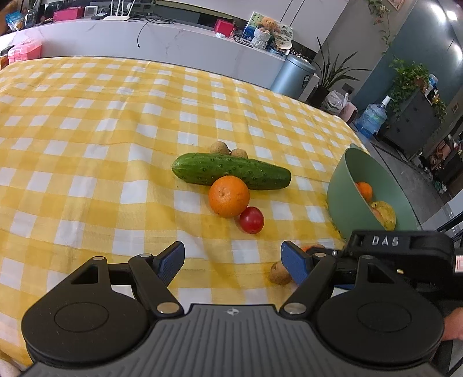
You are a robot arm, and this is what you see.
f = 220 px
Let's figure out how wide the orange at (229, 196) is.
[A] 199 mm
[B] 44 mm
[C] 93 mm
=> B
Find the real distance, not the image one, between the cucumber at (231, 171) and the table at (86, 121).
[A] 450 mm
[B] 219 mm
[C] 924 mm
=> B
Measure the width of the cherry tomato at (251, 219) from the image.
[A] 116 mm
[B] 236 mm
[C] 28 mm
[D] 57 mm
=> C
